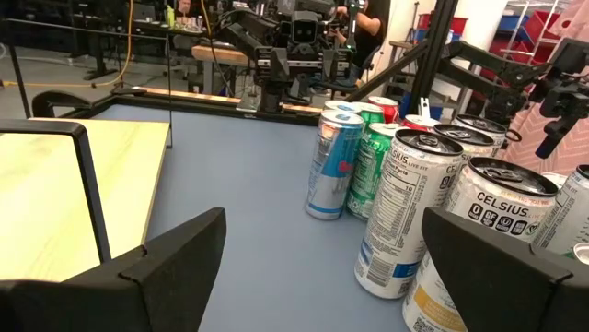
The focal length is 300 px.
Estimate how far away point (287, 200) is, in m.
0.410
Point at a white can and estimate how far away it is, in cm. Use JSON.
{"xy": [404, 207], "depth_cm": 24.1}
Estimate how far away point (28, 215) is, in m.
0.245
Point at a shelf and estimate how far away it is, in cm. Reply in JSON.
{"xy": [55, 193], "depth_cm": 27.7}
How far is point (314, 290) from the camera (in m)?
0.282
